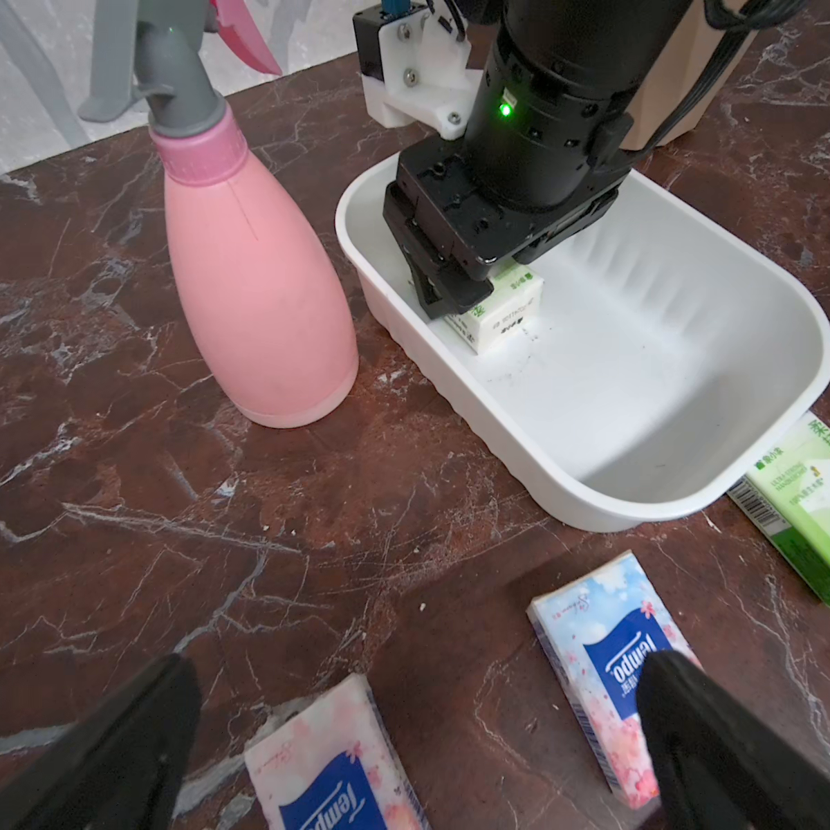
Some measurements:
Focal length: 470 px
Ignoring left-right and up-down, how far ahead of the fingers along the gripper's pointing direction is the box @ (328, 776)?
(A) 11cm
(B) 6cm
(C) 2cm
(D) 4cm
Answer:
D
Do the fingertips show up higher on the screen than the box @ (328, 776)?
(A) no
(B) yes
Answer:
B
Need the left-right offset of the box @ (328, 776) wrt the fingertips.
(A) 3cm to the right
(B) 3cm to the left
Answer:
B
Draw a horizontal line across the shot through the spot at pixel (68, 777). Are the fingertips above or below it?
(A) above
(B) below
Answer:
A
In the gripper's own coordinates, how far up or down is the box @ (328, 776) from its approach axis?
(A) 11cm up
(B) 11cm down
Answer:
B
